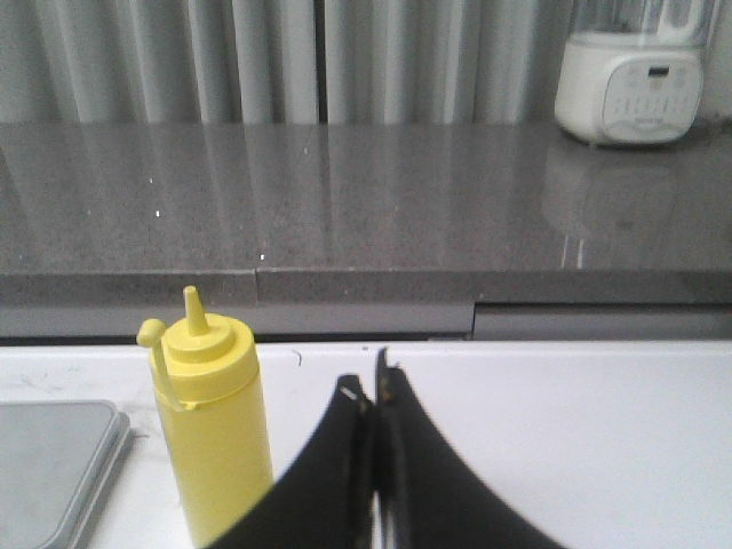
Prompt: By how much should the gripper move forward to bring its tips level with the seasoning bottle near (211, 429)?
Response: Roughly 17.4 centimeters.

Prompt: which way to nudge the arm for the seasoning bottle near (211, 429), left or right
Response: I'm going with left.

